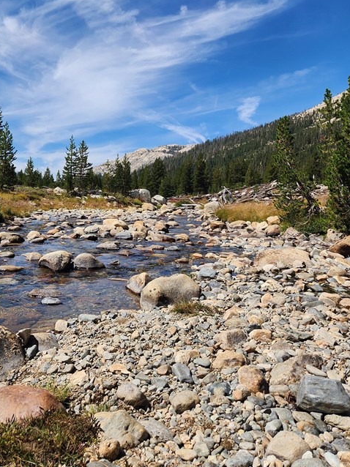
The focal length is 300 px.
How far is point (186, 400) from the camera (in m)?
3.682
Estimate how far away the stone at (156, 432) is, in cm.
325.8
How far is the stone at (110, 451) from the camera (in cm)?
285.7
